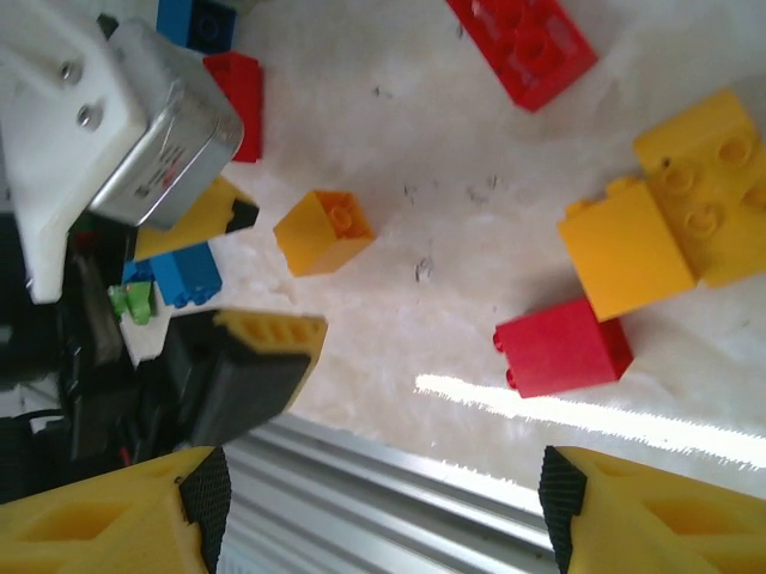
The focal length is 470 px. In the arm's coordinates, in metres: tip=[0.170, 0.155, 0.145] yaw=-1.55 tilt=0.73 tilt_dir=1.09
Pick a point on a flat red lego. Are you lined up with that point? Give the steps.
Flat red lego: pixel (523, 42)
Going straight down, the gripper lands at: (557, 357)
Gap right in the picture ≈ -0.019 m
Gap up in the picture ≈ 0.118 m
Picture right, in the arm's axes = (cos(yaw), sin(yaw)) = (cos(-1.55), sin(-1.55)) = (0.021, -1.000)
Picture up, in the arm's axes = (-sin(yaw), cos(yaw)) = (1.000, 0.021)
Move = gap right · picture right + gap up · picture up = -0.019 · (0.021, -1.000) + 0.118 · (1.000, 0.021) = (0.118, 0.021) m
Target = tip + move = (0.170, 0.155) + (0.118, 0.021) = (0.288, 0.176) m
Distance to move = √(0.118² + 0.021²) = 0.120 m
Lined up (within 0.02 m)? 0.120 ≥ 0.02, so no
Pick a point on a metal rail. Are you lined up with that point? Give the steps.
Metal rail: pixel (395, 478)
Going straight down, the gripper lands at: (557, 357)
Gap right in the picture ≈ -0.100 m
Gap up in the picture ≈ -0.097 m
Picture right, in the arm's axes = (cos(yaw), sin(yaw)) = (cos(-1.55), sin(-1.55)) = (0.021, -1.000)
Picture up, in the arm's axes = (-sin(yaw), cos(yaw)) = (1.000, 0.021)
Move = gap right · picture right + gap up · picture up = -0.100 · (0.021, -1.000) + (-0.097) · (1.000, 0.021) = (-0.099, 0.098) m
Target = tip + move = (0.170, 0.155) + (-0.099, 0.098) = (0.071, 0.253) m
Distance to move = √((-0.099)² + 0.098²) = 0.139 m
Lined up (within 0.02 m)? 0.139 ≥ 0.02, so no
